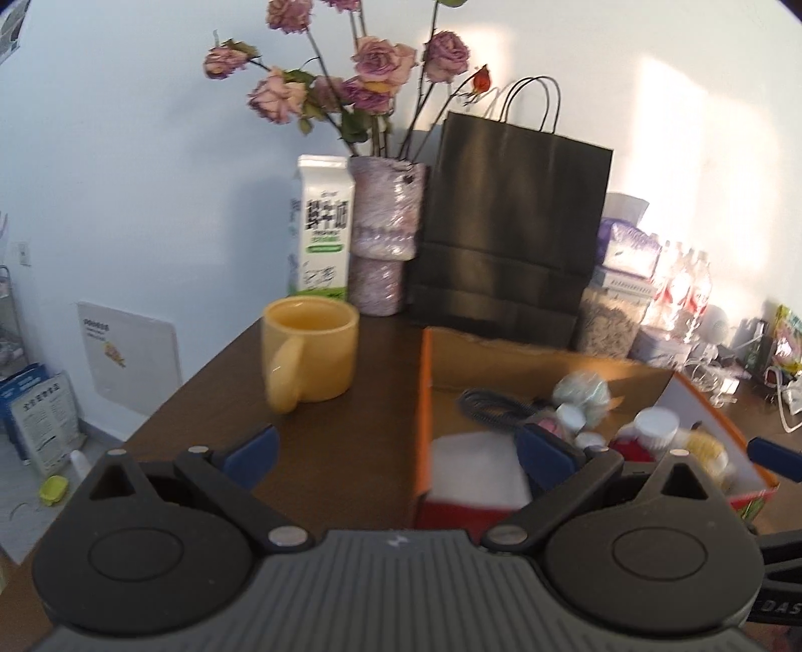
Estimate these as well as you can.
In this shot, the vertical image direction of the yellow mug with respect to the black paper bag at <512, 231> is down.
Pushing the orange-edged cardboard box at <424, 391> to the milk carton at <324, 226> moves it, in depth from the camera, farther
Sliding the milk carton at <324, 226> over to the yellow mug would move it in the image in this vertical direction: down.
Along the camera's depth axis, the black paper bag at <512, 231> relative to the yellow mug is farther.
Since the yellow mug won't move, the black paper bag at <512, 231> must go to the left in the image to meet it.
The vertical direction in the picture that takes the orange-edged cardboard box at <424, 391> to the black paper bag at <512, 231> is up.
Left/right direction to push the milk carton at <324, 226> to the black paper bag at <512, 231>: right.
